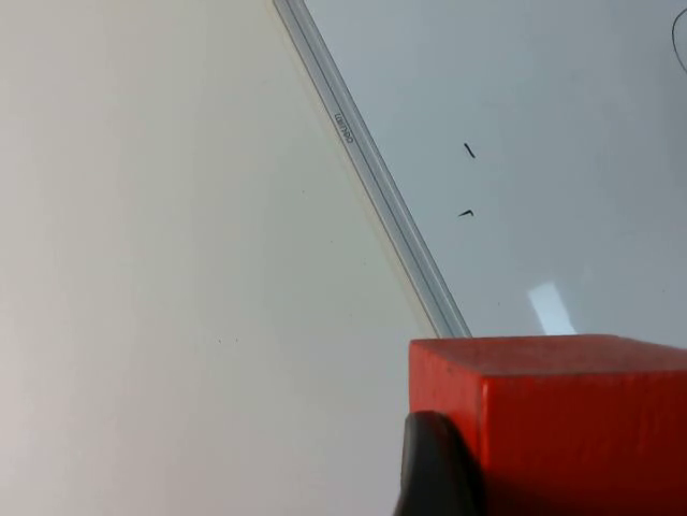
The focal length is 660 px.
Tell me: point x=506, y=416 or point x=553, y=124, which is nearer the camera?
=> Point x=506, y=416.
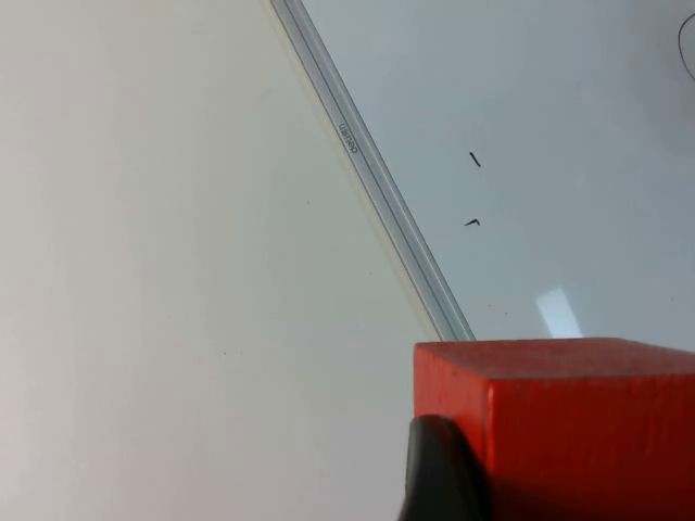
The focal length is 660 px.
Tell me: point x=407, y=304 or point x=561, y=495, which is nearer the camera?
=> Point x=561, y=495.
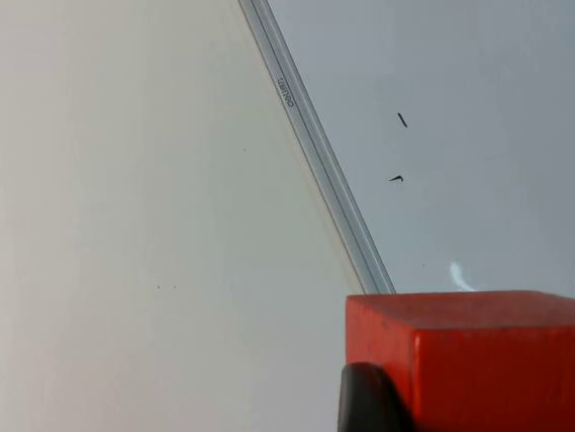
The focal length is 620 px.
Tell me: point x=205, y=62 or point x=107, y=380, which is nearer the camera?
=> Point x=107, y=380.
